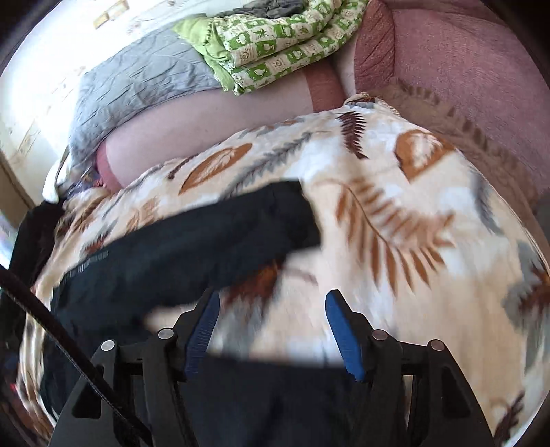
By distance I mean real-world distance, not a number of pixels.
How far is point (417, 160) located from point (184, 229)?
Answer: 336 mm
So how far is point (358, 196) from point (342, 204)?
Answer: 29 mm
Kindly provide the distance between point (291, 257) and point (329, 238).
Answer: 40 mm
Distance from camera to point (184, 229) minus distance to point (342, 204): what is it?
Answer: 39 mm
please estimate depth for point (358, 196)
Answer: 215 mm
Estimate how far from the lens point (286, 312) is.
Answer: 169 mm
